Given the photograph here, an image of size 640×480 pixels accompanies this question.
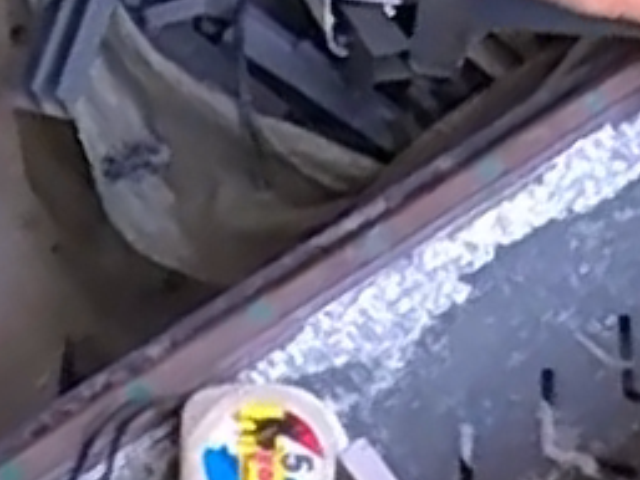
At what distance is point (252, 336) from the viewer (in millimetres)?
612

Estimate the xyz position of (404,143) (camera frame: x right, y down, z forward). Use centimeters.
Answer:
(4.5, -5.2, 80.8)

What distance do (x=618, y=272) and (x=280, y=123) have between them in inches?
9.26

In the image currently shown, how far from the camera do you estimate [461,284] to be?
0.644 meters

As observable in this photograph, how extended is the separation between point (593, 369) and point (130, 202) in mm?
334

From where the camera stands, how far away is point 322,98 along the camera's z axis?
0.824 m

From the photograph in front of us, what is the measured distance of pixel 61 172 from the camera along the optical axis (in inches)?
42.00

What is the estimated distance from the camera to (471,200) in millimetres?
647

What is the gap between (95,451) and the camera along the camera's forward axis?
0.587m

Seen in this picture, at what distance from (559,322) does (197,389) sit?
0.159m

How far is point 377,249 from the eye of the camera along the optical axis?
63.1cm

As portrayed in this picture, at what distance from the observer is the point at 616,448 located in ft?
2.005

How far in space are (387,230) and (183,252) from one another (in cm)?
25.2

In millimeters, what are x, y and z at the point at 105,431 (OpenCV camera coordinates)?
(-85, 76, 590)

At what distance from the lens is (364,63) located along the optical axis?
0.781 metres

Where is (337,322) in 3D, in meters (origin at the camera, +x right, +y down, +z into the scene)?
(0.007, 0.034, 0.628)

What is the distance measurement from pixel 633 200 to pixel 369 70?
17.2 centimetres

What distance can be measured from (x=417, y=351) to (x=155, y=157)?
276mm
